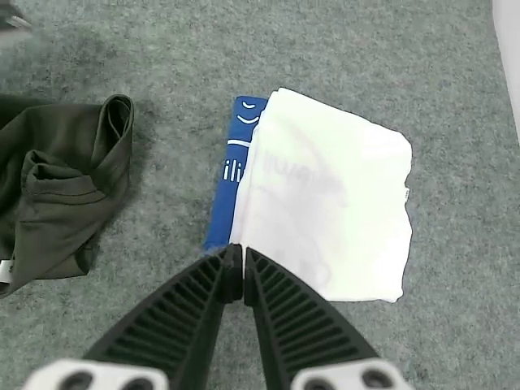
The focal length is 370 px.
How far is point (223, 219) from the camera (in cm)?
30.4
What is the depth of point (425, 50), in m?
0.462
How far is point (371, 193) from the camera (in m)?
0.305
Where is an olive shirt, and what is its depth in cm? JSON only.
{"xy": [66, 153], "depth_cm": 29.6}
